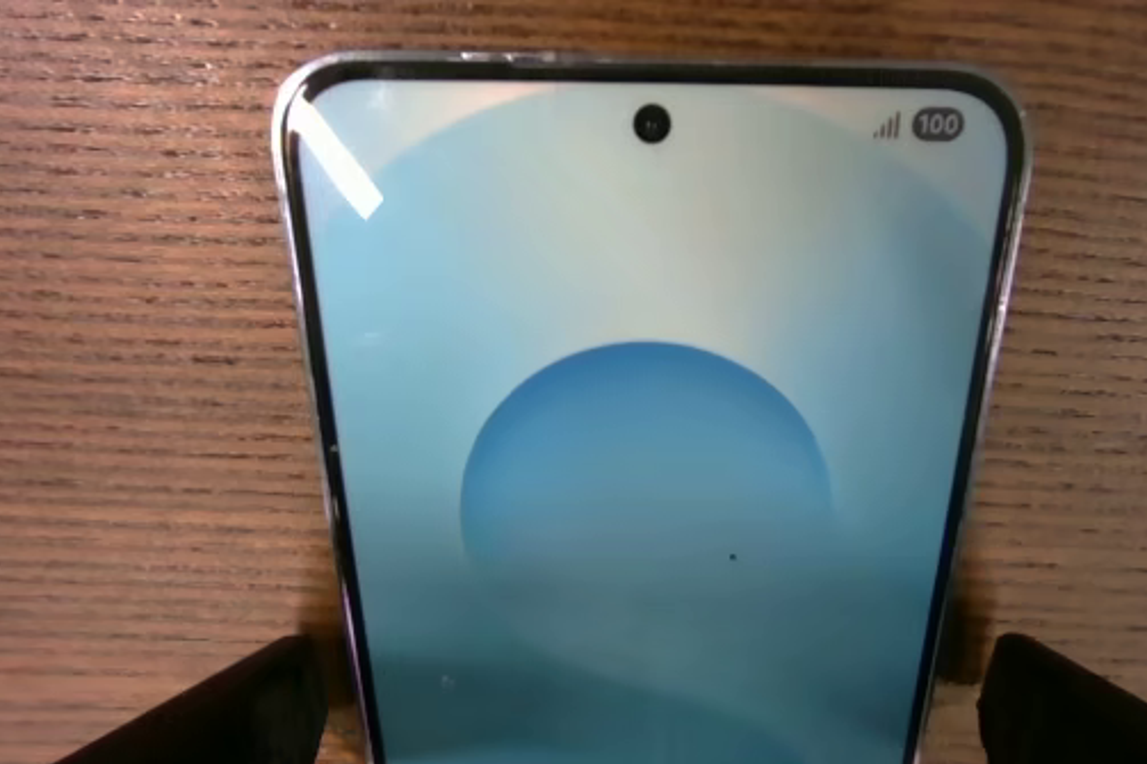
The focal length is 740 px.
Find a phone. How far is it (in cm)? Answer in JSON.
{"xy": [653, 263], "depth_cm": 7.7}
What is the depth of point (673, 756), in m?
0.100
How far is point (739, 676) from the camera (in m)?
0.096
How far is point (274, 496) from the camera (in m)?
0.091
